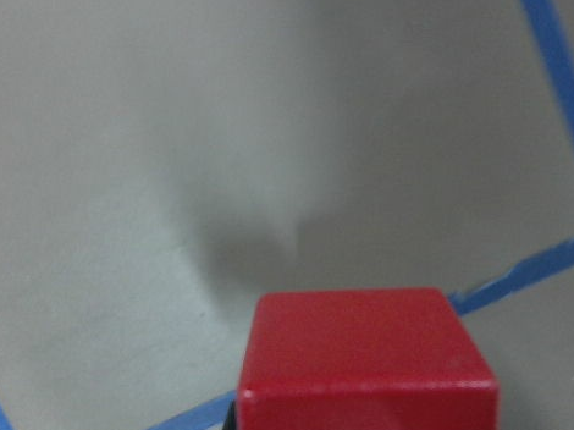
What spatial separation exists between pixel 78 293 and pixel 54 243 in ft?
0.066

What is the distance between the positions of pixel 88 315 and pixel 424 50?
0.152 m

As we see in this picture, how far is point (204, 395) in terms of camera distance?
0.211 meters

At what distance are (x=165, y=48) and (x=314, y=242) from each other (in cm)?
8.4

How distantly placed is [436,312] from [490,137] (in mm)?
90

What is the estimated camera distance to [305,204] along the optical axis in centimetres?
20.1

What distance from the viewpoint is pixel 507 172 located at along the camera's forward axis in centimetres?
19.7

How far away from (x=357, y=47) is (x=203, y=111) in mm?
57

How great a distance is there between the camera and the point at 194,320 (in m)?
0.208

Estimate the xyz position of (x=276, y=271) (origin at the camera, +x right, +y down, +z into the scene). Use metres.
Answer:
(-0.004, 0.021, 0.205)

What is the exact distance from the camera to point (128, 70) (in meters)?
0.197

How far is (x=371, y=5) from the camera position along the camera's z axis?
0.192m

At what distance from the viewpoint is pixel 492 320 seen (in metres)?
0.204

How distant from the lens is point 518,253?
0.658ft

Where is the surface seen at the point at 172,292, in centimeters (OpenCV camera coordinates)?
(-4.1, 2.8, 20.7)

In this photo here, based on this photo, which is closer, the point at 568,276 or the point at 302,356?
the point at 302,356

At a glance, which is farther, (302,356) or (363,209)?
(363,209)

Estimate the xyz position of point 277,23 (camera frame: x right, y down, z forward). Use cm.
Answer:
(-0.3, -6.5, 19.4)

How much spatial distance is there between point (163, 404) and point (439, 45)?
163 mm

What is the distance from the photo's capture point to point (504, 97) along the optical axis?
194 mm
